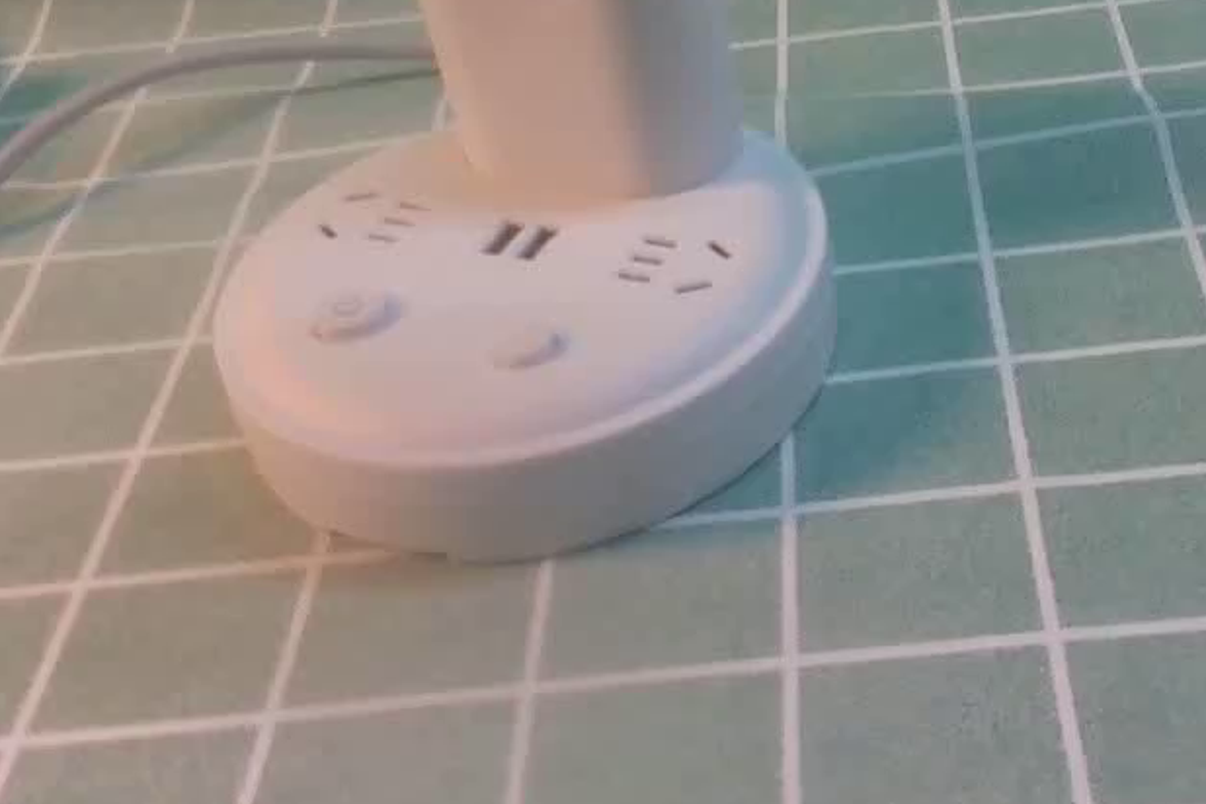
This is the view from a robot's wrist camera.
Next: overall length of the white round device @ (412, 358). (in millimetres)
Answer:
Roughly 127 millimeters.
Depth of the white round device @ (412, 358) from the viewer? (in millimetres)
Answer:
Roughly 355 millimeters.
